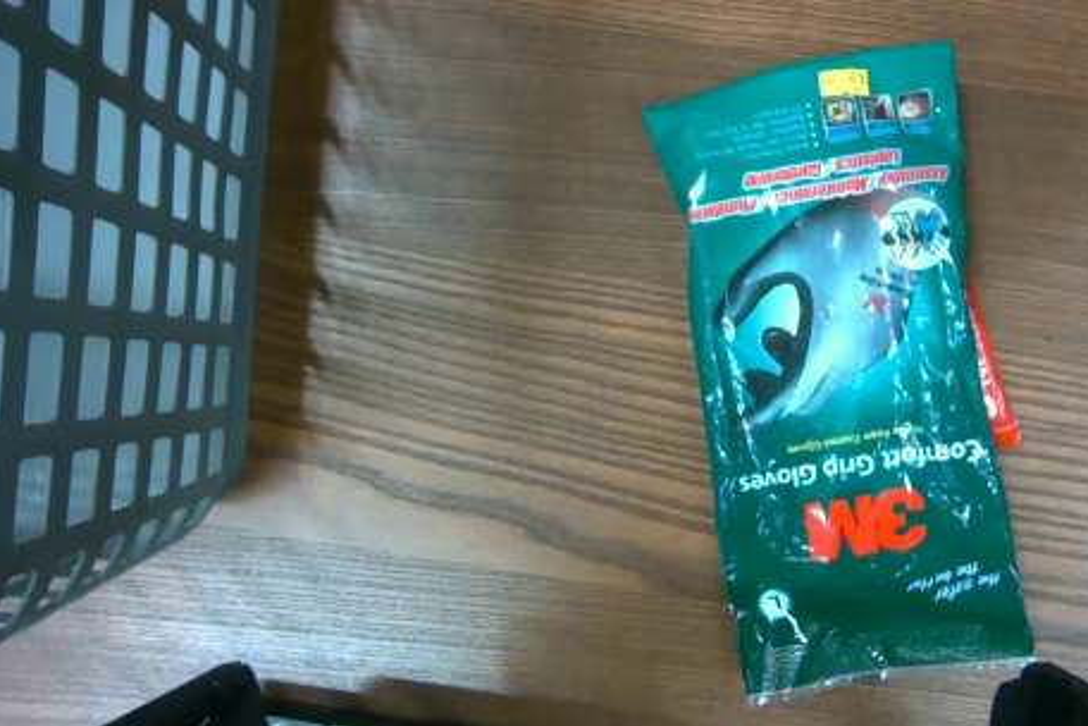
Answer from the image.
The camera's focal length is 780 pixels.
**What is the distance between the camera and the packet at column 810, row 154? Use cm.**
34.0 centimeters

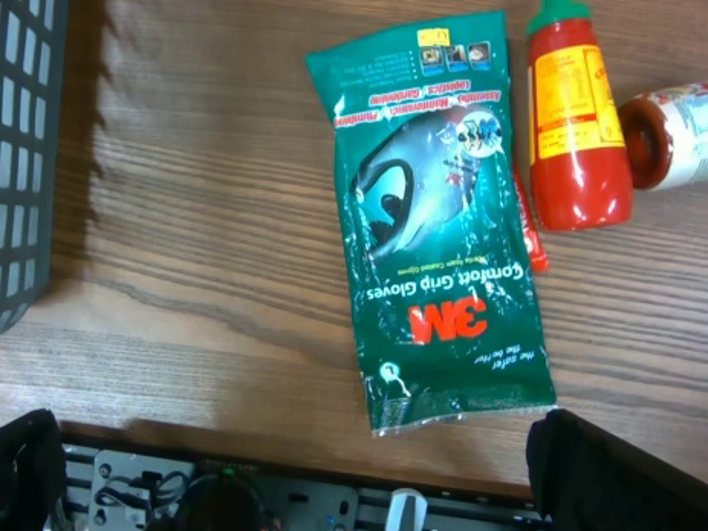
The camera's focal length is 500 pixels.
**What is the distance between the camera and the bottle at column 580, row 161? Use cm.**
32.1 centimeters

